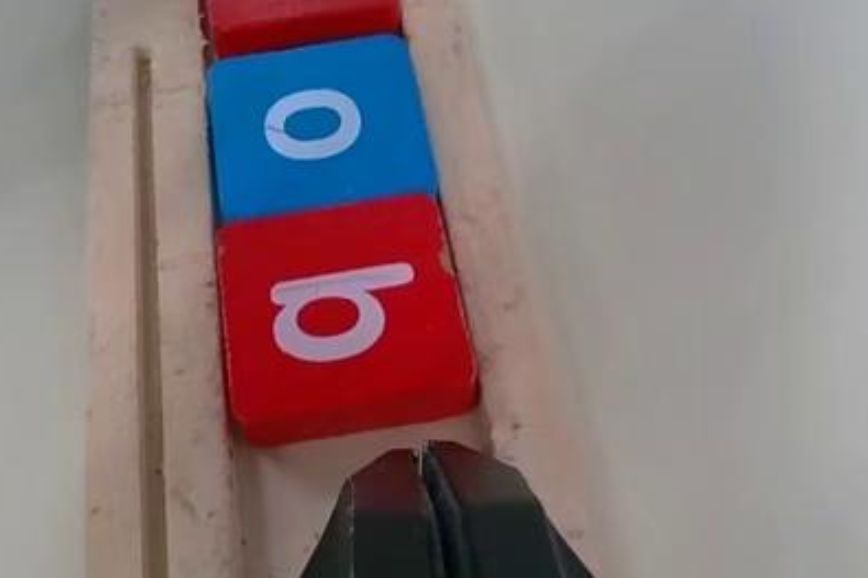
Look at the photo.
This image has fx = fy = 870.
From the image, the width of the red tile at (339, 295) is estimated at 1.2 inches.
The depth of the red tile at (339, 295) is 4.3 inches.
